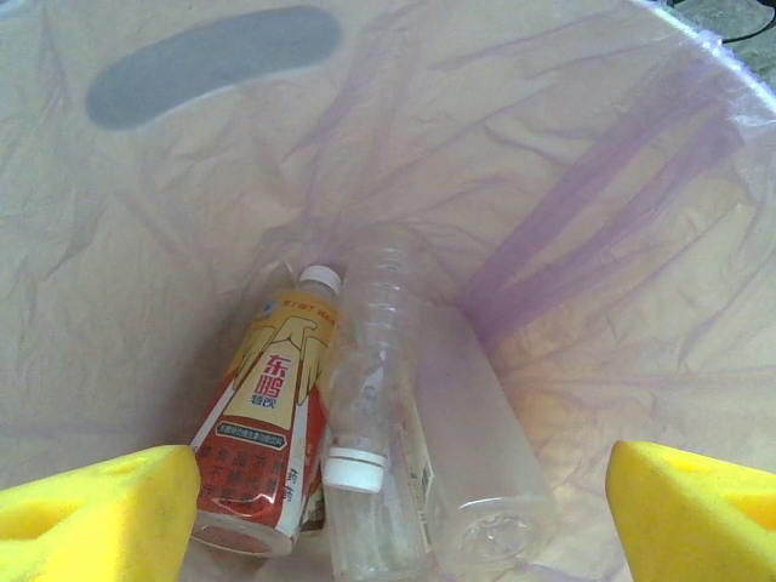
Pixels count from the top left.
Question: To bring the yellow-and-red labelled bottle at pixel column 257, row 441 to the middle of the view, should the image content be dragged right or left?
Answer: Right.

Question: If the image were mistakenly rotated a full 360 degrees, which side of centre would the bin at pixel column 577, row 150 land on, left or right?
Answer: Right.

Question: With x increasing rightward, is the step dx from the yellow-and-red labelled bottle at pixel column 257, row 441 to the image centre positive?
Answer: Yes.

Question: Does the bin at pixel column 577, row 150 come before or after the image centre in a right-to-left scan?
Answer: Before.

